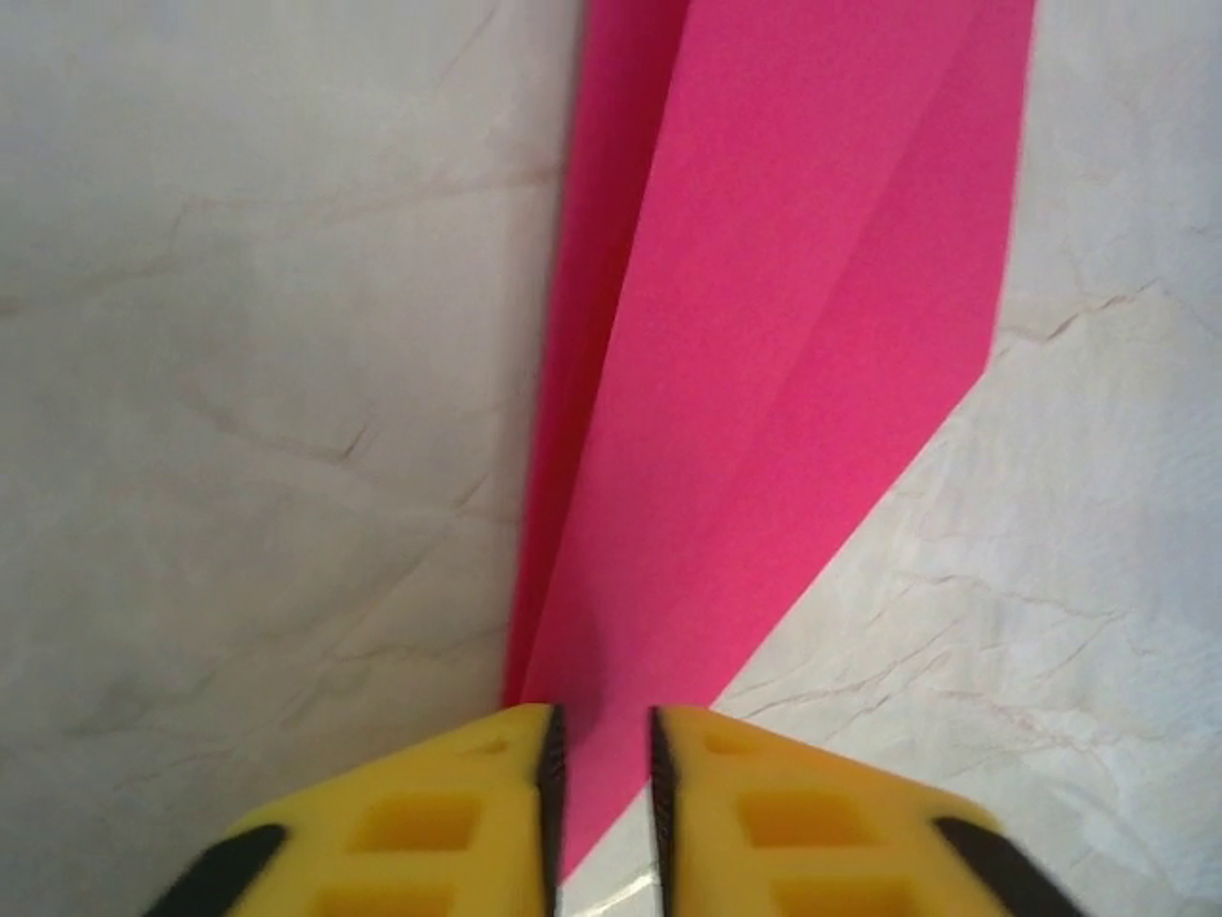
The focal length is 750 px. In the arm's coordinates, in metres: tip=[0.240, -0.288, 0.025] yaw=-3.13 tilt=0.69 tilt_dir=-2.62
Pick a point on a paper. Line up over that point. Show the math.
Paper: pixel (802, 287)
Where the gripper would land: (572, 721)
Offset right in the image ≈ 0.041 m
Offset up in the image ≈ 0.058 m
Image right, in the arm's axes = (cos(yaw), sin(yaw)) = (cos(-3.13), sin(-3.13)) = (-1.000, -0.012)
Image up, in the arm's axes = (-sin(yaw), cos(yaw)) = (0.012, -1.000)
Move = offset right · image right + offset up · image up = 0.041 · (-1.000, -0.012) + 0.058 · (0.012, -1.000) = (-0.040, -0.058) m
New position = tip + move = (0.240, -0.288) + (-0.040, -0.058) = (0.200, -0.346) m
Distance to move = √((-0.040)² + (-0.058)²) = 0.070 m
Already lined up (within 0.02 m)? 0.070 ≥ 0.02, so no
